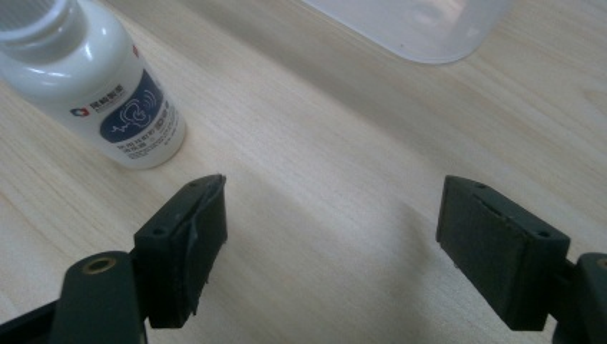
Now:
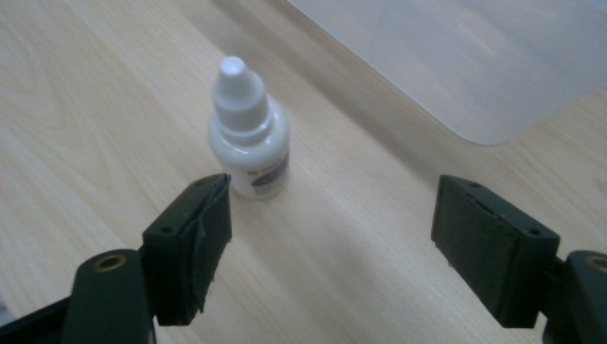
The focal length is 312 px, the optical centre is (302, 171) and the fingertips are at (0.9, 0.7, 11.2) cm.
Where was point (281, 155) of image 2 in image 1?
[120, 80]
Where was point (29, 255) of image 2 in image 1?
out of view
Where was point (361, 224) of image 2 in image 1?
[285, 181]
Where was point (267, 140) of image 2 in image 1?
[85, 52]
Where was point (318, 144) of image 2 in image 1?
[226, 90]
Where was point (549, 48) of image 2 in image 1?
out of view
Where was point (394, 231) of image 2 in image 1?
[330, 184]
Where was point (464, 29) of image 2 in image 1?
out of view
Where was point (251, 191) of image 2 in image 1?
[118, 152]
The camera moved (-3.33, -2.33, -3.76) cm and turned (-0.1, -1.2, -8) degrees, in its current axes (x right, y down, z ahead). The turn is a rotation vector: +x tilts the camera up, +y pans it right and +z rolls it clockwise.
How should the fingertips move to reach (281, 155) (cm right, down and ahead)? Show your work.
In image 1: (120, 80)
Lens distortion: small
With the camera's turn undone = (120, 80) rotated by (0.1, 1.2, 8) degrees = (143, 57)
Parallax in x = 143 - 281 = -138 px
Pixels from centre = 143 - 302 = -159 px
Depth = (focal length * move right - pixels from centre * move ahead) / parallax = (312 * (-3.33) - (-159) * (-3.76)) / (-138) = (-1038.96 - 597.84) / (-138) = -1636.8 / (-138) = 11.9 cm
Right of the camera = (x - centre x) * depth / focal length = (281 - 302) * 11.9 / 312 = -0.8 cm
Down from the camera = (y - centre y) * depth / focal length = (155 - 171) * 11.9 / 312 = -0.6 cm
From the fingertips = (right, down, depth) - fingertips = (-0.8, -0.6, 11.9) - (0.9, 0.7, 11.2) = (-1.7, -1.3, 0.7) cm
Between the fingers? maybe
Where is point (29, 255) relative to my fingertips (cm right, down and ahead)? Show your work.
In image 1: out of view, so can't triangulate
Depth by eye: about 14.1 cm
Right of the camera: about -12.5 cm
Down from the camera: about 3.8 cm
From the fingertips = (right, down, depth) - fingertips = (-12.5, 3.8, 14.1) - (0.9, 0.7, 11.2) = (-13.4, 3.1, 2.9) cm
Between the fingers? no
